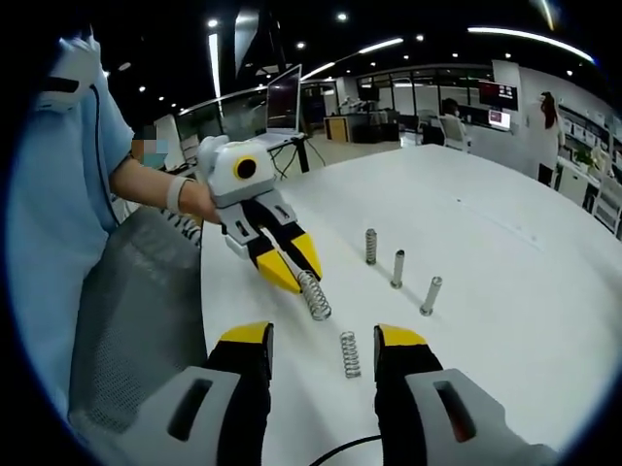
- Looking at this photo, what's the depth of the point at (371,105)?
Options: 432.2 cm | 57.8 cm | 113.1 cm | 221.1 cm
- 432.2 cm
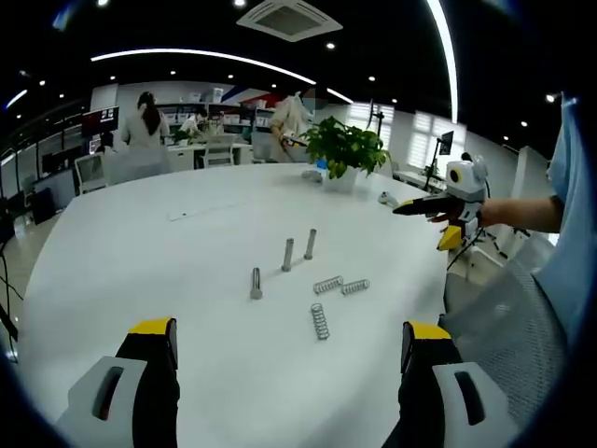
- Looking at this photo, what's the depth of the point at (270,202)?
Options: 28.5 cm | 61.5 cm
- 61.5 cm
